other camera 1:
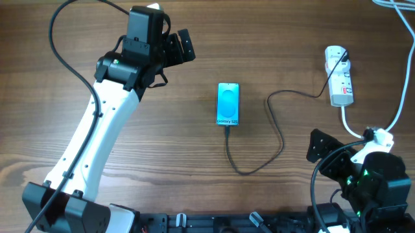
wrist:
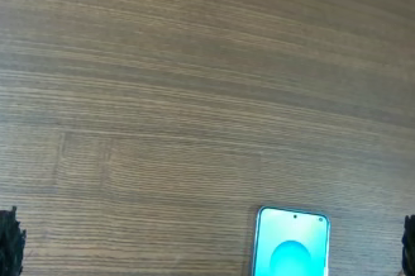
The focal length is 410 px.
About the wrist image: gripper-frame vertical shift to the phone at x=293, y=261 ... 21.9 cm down
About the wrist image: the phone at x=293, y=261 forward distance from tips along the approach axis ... 18.5 cm
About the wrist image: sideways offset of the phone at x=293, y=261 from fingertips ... 6.3 cm to the right
